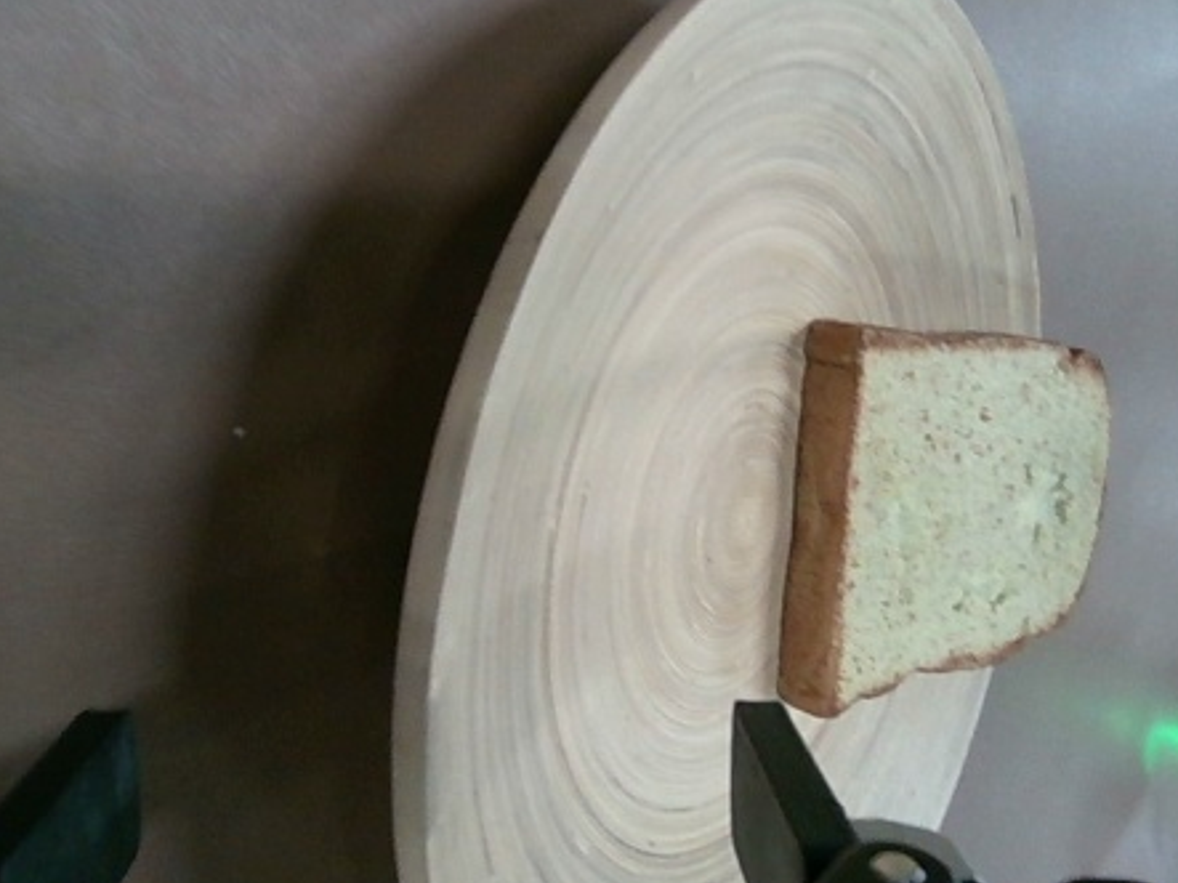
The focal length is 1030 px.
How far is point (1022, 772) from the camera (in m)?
0.56
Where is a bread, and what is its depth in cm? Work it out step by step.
Location: (953, 448)
Edges: (933, 668), (962, 334)
Apparent size = sqrt((962 - 933)^2 + (668 - 334)^2) = 335 px
Physical size ≈ 10.7 cm
Distance = focal length * physical size / apparent size = 1030 * 10.7 / 335 = 32.9 cm
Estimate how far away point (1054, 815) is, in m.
0.62
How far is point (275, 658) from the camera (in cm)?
19.5
